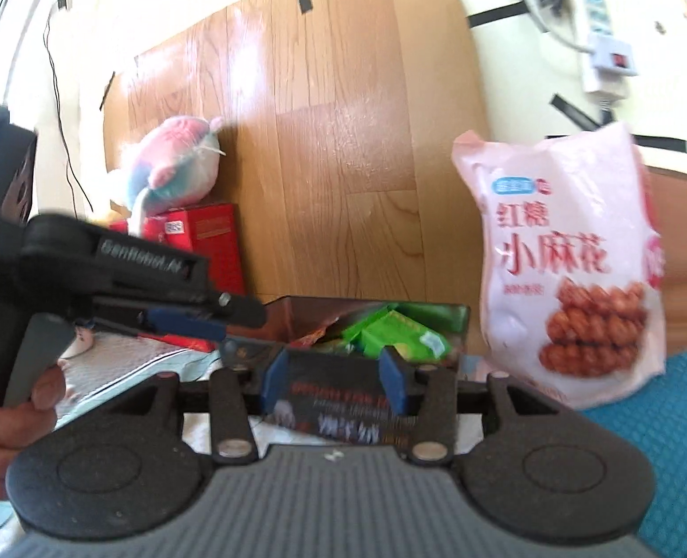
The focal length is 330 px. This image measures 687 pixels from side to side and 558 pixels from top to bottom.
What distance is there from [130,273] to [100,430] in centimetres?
6.6

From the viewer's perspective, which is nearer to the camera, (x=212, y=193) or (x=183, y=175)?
(x=183, y=175)

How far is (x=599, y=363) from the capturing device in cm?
19.2

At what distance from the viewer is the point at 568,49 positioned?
246 mm

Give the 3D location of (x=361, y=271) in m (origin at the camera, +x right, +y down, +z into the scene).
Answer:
(0.023, -0.010, 0.416)

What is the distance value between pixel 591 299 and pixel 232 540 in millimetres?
255

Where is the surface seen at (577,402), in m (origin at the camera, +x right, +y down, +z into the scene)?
(0.189, 0.100, 0.203)

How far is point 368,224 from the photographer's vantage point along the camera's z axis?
0.389 meters

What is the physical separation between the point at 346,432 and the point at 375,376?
56mm

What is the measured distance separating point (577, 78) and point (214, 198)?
20.67 inches

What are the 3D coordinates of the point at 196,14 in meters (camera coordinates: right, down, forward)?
(-0.250, -0.459, 0.390)

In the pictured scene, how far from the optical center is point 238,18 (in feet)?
1.210

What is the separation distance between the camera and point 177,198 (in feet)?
1.223

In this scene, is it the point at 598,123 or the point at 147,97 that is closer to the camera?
the point at 598,123

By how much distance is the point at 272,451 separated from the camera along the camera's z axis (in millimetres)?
55

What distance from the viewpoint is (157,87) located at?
1.489 ft

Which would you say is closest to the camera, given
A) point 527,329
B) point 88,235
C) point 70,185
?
point 88,235

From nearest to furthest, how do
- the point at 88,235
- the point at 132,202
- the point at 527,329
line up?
the point at 88,235 < the point at 527,329 < the point at 132,202

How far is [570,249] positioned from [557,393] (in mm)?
114

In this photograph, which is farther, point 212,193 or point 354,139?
point 212,193

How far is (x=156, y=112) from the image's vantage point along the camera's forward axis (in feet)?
1.538

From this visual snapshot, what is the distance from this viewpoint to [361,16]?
0.314 metres

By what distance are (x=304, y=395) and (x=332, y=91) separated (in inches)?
13.25
